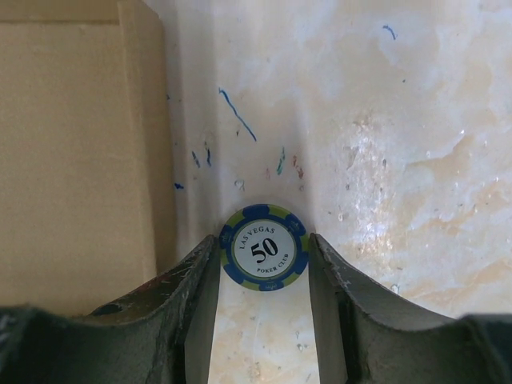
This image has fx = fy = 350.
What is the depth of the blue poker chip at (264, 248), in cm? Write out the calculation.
Real span ≈ 3.9 cm
Opposite edges: (264, 204), (264, 290)
Span in pixels = 290 − 204 = 86 px
Depth = focal length × real span / span in pixels = 350 × 3.9 / 86 = 15.9 cm
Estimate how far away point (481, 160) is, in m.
0.142
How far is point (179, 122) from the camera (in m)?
0.140
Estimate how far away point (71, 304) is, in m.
0.158
